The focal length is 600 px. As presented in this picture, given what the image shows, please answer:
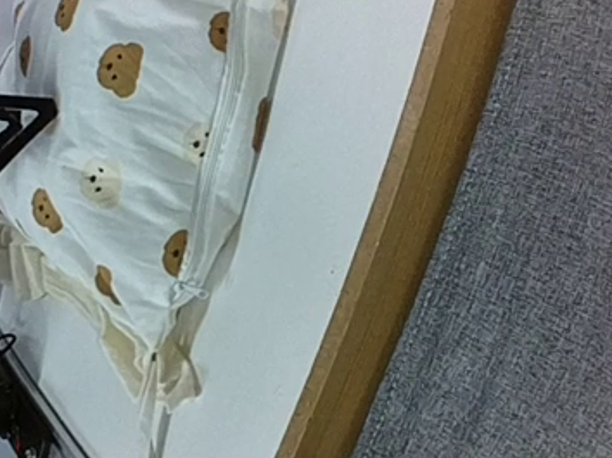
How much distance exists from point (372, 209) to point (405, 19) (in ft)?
0.577

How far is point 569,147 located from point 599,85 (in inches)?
1.09

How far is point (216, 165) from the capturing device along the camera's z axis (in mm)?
409

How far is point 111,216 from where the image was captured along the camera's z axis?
40.8cm

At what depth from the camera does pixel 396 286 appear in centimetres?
24.4

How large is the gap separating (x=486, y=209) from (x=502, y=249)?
18 mm

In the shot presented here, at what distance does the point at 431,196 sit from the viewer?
24.0 cm

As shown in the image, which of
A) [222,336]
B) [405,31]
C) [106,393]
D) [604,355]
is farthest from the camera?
[106,393]

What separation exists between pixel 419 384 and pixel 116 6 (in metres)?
0.322

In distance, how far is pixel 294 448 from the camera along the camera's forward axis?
246 mm

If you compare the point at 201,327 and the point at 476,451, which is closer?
the point at 476,451

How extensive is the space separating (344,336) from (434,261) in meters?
0.050

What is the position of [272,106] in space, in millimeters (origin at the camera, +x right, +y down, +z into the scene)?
(-24, -90, 428)

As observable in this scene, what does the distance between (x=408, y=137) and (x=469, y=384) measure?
101 mm

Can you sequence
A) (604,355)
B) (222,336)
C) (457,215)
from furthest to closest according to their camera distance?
(222,336) → (457,215) → (604,355)

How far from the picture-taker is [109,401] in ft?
1.688

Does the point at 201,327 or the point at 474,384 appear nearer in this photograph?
the point at 474,384

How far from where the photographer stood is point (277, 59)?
1.404ft

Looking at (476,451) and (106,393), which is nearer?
(476,451)

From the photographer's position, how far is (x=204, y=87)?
1.300ft

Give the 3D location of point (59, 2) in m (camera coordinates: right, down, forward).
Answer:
(-0.192, -0.182, 0.420)

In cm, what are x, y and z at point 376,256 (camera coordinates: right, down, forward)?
(2.8, 1.1, 23.4)

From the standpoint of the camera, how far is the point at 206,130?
40.3 centimetres
